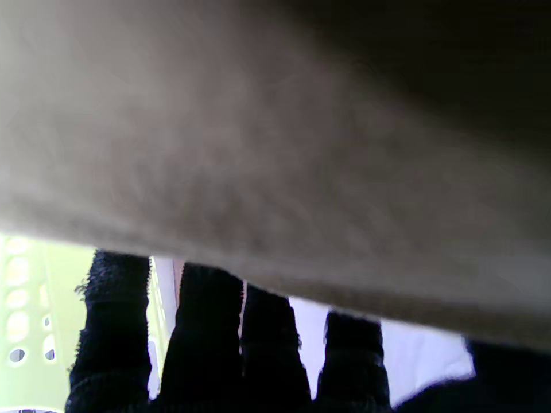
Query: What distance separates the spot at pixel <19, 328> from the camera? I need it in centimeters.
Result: 19.2 centimeters
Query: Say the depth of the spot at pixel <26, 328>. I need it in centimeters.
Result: 19.4 centimeters
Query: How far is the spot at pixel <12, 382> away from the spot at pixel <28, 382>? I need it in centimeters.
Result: 0.8 centimeters
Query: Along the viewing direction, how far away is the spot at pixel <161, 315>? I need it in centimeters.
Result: 27.8 centimeters
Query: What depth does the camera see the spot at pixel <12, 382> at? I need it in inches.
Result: 7.2 inches
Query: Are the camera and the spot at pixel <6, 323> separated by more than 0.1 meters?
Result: yes
